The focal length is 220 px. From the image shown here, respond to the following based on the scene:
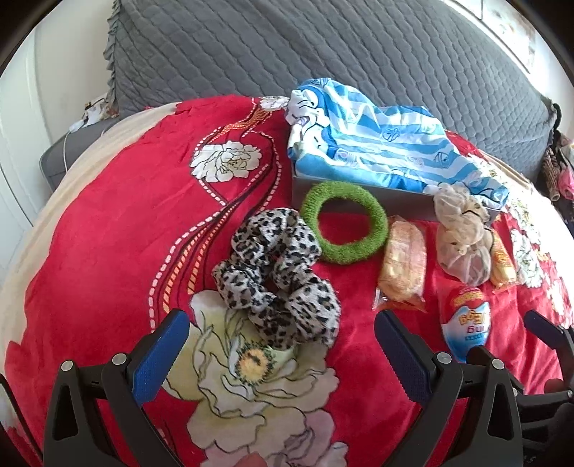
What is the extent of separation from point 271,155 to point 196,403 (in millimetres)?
271

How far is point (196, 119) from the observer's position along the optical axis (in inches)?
12.68

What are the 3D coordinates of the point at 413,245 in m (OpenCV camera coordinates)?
(0.114, 0.000, 0.172)

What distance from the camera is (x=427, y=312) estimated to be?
15.2cm

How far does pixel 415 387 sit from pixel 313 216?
0.474ft

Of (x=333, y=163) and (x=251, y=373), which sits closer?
(x=251, y=373)

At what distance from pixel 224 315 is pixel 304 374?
0.224ft

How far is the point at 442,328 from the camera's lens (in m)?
0.139

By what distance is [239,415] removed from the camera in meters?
0.104

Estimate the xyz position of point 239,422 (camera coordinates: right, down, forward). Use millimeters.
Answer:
(-27, 105, 100)

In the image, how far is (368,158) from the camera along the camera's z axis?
0.293m

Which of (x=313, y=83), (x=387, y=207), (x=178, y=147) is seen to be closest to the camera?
(x=387, y=207)

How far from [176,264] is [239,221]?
6.8 cm

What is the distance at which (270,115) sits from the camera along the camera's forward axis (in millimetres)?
360

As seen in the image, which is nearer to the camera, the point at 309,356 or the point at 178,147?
the point at 309,356

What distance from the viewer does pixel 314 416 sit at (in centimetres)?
10.1

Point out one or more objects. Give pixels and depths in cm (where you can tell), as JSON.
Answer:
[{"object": "green hair ring", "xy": [344, 223]}, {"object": "leopard scrunchie", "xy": [278, 280], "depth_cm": 15.2}]

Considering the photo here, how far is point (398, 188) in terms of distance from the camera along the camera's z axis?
20.3cm
